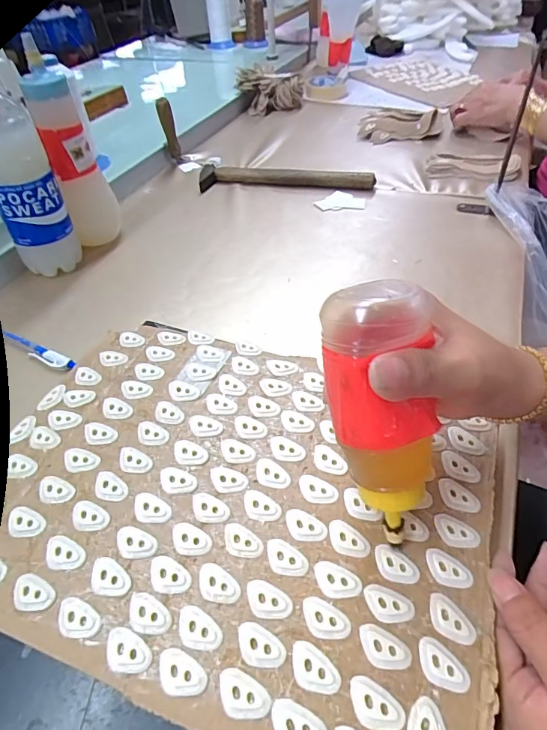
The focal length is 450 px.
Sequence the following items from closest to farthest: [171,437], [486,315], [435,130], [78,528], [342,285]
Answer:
[78,528], [171,437], [486,315], [342,285], [435,130]

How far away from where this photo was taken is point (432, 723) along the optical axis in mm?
202

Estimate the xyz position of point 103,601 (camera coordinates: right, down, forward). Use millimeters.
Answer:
(-92, 127, 242)

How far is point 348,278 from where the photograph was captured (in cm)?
48.6

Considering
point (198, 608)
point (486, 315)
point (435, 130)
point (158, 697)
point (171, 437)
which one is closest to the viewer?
point (158, 697)

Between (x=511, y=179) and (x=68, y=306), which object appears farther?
(x=511, y=179)

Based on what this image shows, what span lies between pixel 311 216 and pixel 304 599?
470 mm

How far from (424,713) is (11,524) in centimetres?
24.4

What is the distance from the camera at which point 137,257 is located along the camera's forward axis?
53.3 centimetres

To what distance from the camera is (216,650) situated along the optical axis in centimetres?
22.5

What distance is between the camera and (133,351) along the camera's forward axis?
0.378 meters

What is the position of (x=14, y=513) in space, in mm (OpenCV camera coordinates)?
(-159, 91, 276)

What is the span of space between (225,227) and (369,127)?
1.242 feet

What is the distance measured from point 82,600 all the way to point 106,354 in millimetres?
193

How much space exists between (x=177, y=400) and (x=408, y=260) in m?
0.317

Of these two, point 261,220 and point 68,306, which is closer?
point 68,306

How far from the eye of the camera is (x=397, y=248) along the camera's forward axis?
0.523 meters

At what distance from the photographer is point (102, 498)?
28.3 centimetres

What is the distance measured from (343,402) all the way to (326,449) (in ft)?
0.341

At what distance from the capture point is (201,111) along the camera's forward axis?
125.3 centimetres

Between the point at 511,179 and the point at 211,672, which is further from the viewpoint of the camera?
the point at 511,179

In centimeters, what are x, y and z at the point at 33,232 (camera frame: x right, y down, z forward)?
(-24.9, -13.7, 46.6)

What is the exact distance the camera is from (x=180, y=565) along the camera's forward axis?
0.833 ft
